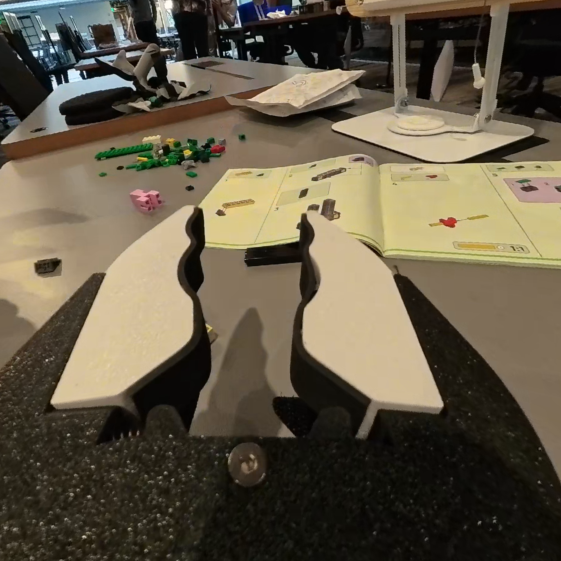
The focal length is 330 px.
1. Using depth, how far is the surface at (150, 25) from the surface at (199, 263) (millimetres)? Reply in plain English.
Around 5654 mm.
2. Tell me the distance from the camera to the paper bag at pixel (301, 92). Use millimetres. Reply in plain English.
Roughly 545 mm from the viewpoint.
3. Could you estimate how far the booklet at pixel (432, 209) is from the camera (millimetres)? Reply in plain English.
Approximately 303 mm.
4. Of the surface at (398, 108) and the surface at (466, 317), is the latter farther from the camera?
no
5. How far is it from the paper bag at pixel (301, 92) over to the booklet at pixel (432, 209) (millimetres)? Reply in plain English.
Close to 375 mm.
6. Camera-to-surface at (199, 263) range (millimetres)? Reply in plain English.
Roughly 100 mm from the viewpoint.
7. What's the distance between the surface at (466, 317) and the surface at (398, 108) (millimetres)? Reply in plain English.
Somewhere around 428 mm.
